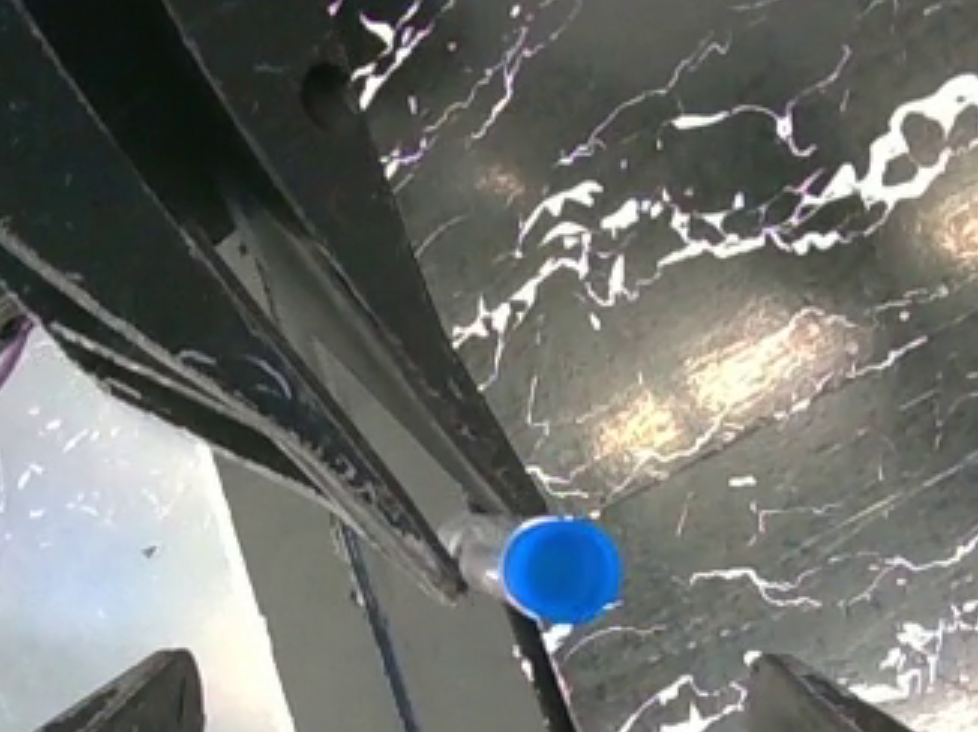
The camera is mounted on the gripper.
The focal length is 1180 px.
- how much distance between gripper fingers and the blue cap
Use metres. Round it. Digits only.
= 0.02
